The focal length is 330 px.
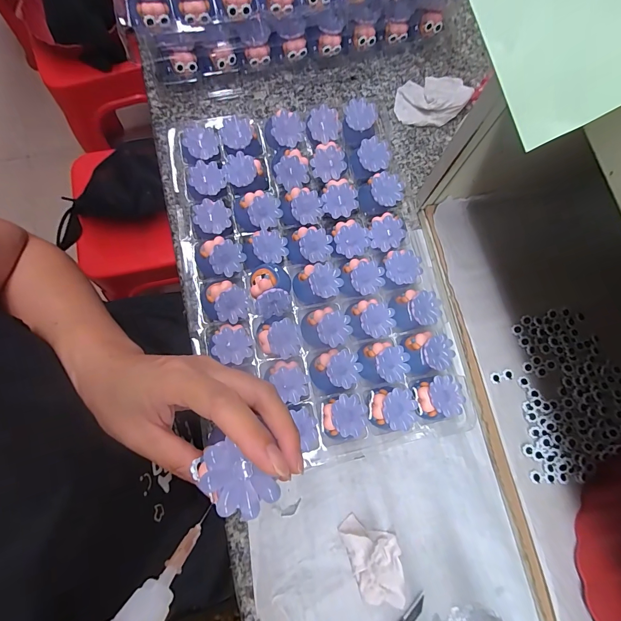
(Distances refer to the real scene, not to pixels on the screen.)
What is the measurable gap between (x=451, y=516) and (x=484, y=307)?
0.714 feet

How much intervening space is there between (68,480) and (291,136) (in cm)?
36.7

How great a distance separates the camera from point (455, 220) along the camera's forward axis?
39.2 cm

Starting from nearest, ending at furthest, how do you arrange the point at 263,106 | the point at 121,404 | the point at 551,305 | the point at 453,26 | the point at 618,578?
the point at 121,404, the point at 618,578, the point at 551,305, the point at 263,106, the point at 453,26

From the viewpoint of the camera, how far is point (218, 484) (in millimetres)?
150

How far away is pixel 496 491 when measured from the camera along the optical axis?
1.119 ft

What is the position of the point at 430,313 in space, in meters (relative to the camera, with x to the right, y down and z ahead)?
(0.122, 0.003, 0.342)

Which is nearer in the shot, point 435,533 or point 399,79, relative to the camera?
point 435,533

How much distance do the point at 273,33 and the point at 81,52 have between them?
0.63 meters

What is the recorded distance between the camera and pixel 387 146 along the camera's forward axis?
380mm

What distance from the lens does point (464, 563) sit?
0.33m

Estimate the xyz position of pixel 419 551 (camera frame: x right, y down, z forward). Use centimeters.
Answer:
(10.6, 23.4, 32.5)

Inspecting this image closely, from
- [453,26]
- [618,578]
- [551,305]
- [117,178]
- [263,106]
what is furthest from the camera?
[117,178]

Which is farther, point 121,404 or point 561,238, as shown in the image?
point 561,238

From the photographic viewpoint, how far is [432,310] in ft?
1.13

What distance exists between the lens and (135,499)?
20.4cm

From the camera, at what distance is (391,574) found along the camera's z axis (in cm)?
31.5

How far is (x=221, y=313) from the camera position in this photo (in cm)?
31.9

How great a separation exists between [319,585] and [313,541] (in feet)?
0.12

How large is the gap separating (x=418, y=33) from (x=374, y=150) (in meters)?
0.23

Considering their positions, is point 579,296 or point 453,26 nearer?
point 579,296

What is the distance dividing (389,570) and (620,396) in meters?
0.30

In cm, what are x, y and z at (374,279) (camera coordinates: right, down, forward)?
(6.7, -3.3, 34.8)
